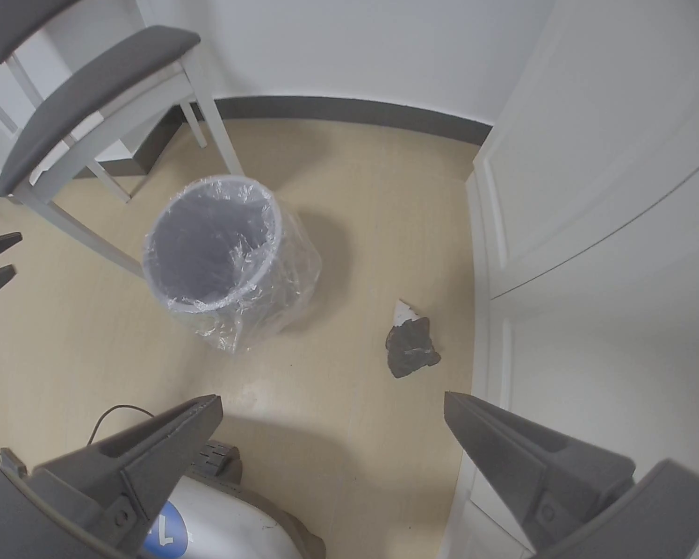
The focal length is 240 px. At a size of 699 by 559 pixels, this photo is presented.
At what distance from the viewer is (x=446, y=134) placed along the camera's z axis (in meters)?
0.733

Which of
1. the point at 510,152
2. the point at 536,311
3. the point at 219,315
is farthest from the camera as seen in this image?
the point at 510,152

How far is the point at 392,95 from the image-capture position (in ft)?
2.091

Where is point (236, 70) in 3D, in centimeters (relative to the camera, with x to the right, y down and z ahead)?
(-34.3, -66.5, 56.3)

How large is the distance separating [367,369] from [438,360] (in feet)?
0.488

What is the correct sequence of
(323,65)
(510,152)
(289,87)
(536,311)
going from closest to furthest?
(536,311) < (510,152) < (323,65) < (289,87)

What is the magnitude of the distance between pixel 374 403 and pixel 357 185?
1.809 ft

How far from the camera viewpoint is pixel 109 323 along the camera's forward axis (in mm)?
475

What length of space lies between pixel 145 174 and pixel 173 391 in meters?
0.731

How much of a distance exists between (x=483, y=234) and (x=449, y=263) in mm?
108

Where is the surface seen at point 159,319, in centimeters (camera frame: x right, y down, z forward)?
(-47.4, 10.2, 49.4)

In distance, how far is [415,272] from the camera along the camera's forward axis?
575mm

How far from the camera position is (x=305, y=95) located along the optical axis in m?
0.661

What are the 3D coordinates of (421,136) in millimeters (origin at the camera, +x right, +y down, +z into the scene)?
(253, -486, 742)

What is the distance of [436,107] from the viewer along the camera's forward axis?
65.0 centimetres

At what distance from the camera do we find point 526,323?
346mm

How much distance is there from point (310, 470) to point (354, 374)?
22.8 cm

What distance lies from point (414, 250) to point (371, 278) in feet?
0.446

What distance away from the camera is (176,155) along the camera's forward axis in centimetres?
67.4

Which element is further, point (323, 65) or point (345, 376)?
point (323, 65)

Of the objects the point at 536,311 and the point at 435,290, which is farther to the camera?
the point at 435,290

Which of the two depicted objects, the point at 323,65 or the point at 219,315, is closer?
the point at 219,315

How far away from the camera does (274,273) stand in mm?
307
